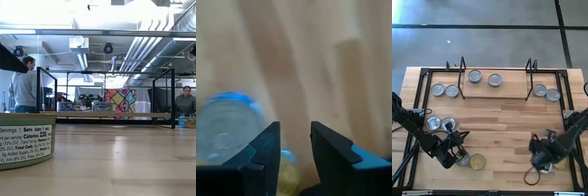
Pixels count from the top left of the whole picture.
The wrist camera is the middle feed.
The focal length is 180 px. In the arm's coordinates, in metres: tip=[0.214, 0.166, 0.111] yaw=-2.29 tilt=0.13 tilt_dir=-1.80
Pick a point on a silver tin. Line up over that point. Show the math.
Silver tin: at (224, 128)
Where the gripper would land: (280, 84)
Gap right in the image ≈ -0.066 m
Gap up in the image ≈ -0.040 m
Image right, in the arm's axes = (cos(yaw), sin(yaw)) = (cos(-2.29), sin(-2.29)) = (-0.659, -0.752)
Image up, in the arm's axes = (-sin(yaw), cos(yaw)) = (0.752, -0.659)
Move = gap right × image right + gap up × image up = -0.066 × (-0.659, -0.752) + (-0.040) × (0.752, -0.659) = (0.013, 0.076) m
Goal = tip + move = (0.214, 0.166) + (0.013, 0.076) = (0.227, 0.242) m
Length of the move = √(0.013² + 0.076²) = 0.077 m
Lined up to begin with (within 0.02 m)? 0.077 ≥ 0.02, so no
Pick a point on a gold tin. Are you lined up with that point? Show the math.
Gold tin: at (287, 170)
Where the gripper would land: (280, 84)
Gap right in the image ≈ 0.006 m
Gap up in the image ≈ -0.110 m
Image right, in the arm's axes = (cos(yaw), sin(yaw)) = (cos(-2.29), sin(-2.29)) = (-0.659, -0.752)
Image up, in the arm's axes = (-sin(yaw), cos(yaw)) = (0.752, -0.659)
Move = gap right × image right + gap up × image up = 0.006 × (-0.659, -0.752) + (-0.110) × (0.752, -0.659) = (-0.087, 0.068) m
Goal = tip + move = (0.214, 0.166) + (-0.087, 0.068) = (0.127, 0.234) m
Length of the move = √((-0.087)² + 0.068²) = 0.110 m
Lined up (within 0.02 m)? 0.110 ≥ 0.02, so no
